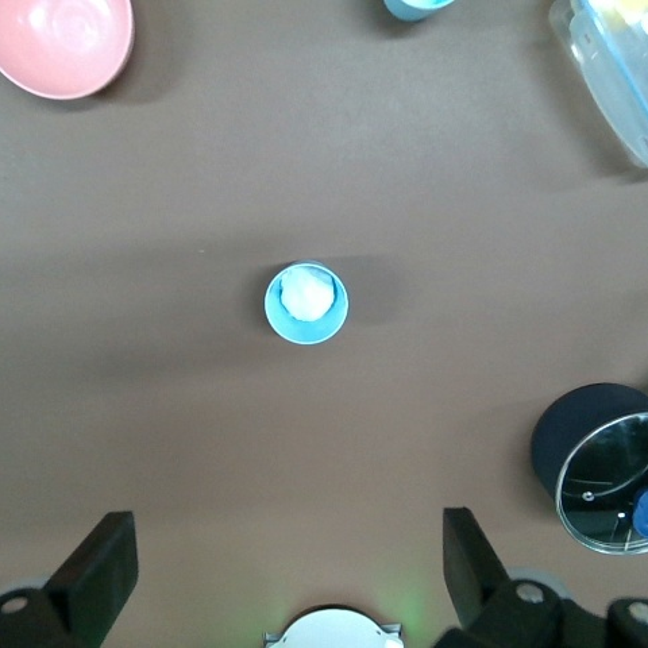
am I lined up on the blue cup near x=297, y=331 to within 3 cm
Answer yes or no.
Yes.
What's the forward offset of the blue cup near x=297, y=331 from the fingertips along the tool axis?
387 mm.
